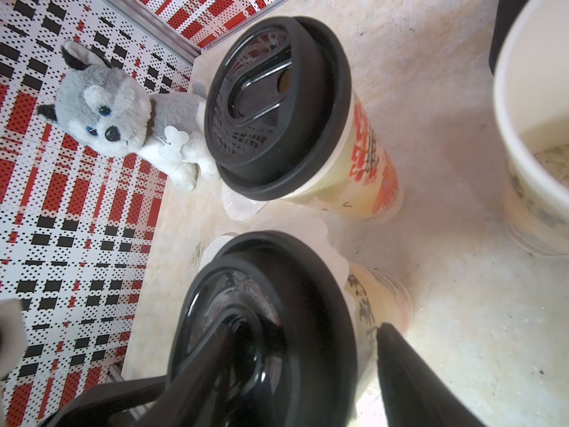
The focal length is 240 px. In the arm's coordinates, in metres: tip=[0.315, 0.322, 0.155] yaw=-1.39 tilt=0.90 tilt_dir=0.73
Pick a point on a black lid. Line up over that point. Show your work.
Black lid: pixel (278, 103)
Going straight down, the gripper lands at: (304, 346)
Error right in the image ≈ 0.003 m
Error up in the image ≈ 0.087 m
Image right, in the arm's axes = (cos(yaw), sin(yaw)) = (cos(-1.39), sin(-1.39)) = (0.180, -0.984)
Image up, in the arm's axes = (-sin(yaw), cos(yaw)) = (0.984, 0.180)
Move = error right · image right + error up · image up = 0.003 · (0.180, -0.984) + 0.087 · (0.984, 0.180) = (0.086, 0.013) m
New position = tip + move = (0.315, 0.322) + (0.086, 0.013) = (0.401, 0.335) m
Distance to move = √(0.086² + 0.013²) = 0.087 m
Lined up before the move (within 0.02 m)? 0.087 ≥ 0.02, so no
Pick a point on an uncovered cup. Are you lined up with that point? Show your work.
Uncovered cup: pixel (551, 39)
Going straight down, the gripper lands at: (304, 346)
Error right in the image ≈ 0.085 m
Error up in the image ≈ 0.083 m
Image right, in the arm's axes = (cos(yaw), sin(yaw)) = (cos(-1.39), sin(-1.39)) = (0.180, -0.984)
Image up, in the arm's axes = (-sin(yaw), cos(yaw)) = (0.984, 0.180)
Move = error right · image right + error up · image up = 0.085 · (0.180, -0.984) + 0.083 · (0.984, 0.180) = (0.097, -0.069) m
New position = tip + move = (0.315, 0.322) + (0.097, -0.069) = (0.412, 0.253) m
Distance to move = √(0.097² + (-0.069)²) = 0.119 m
Lined up (within 0.02 m)? 0.119 ≥ 0.02, so no
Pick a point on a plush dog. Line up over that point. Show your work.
Plush dog: pixel (121, 120)
Going straight down, the gripper lands at: (304, 346)
Error right in the image ≈ -0.320 m
Error up in the image ≈ 0.223 m
Image right, in the arm's axes = (cos(yaw), sin(yaw)) = (cos(-1.39), sin(-1.39)) = (0.180, -0.984)
Image up, in the arm's axes = (-sin(yaw), cos(yaw)) = (0.984, 0.180)
Move = error right · image right + error up · image up = -0.320 · (0.180, -0.984) + 0.223 · (0.984, 0.180) = (0.162, 0.355) m
New position = tip + move = (0.315, 0.322) + (0.162, 0.355) = (0.477, 0.677) m
Distance to move = √(0.162² + 0.355²) = 0.390 m
Lined up before the move (within 0.02 m)? 0.390 ≥ 0.02, so no
